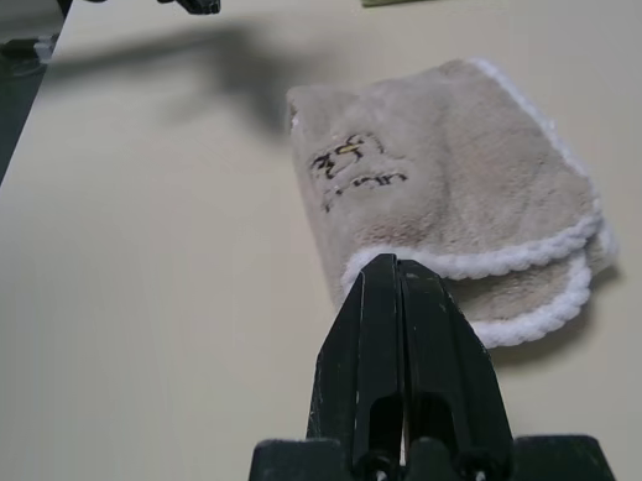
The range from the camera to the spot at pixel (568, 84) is 11.7 in.
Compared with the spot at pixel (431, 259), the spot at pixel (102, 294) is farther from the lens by 2.3 in.
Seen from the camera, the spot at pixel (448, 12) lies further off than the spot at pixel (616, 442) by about 8.7 in.
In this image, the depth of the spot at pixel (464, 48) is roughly 13.3 in.
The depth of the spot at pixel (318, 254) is 8.9 in.
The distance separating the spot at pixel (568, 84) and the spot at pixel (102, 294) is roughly 11.5 in.
